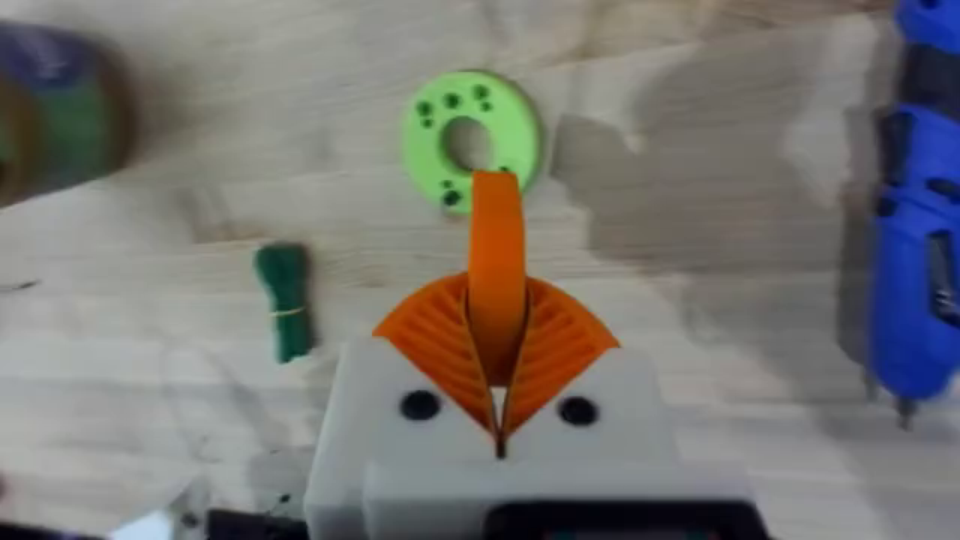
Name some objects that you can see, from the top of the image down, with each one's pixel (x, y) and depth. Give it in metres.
- lime green plastic ring: [507, 116], 0.329 m
- green wire bundle: [282, 269], 0.421 m
- blue power tool: [915, 317], 0.278 m

